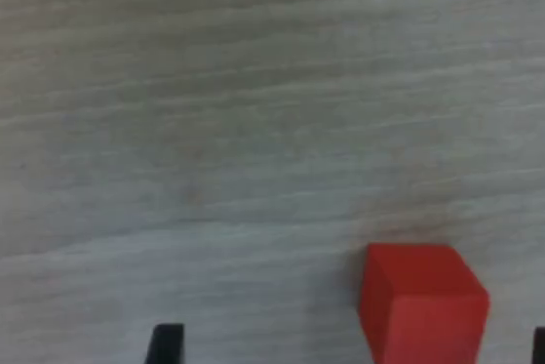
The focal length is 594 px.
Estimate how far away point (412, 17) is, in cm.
15.0
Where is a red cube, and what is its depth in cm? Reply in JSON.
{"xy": [422, 303], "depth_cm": 14.9}
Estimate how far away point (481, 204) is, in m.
0.168
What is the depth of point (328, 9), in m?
0.149
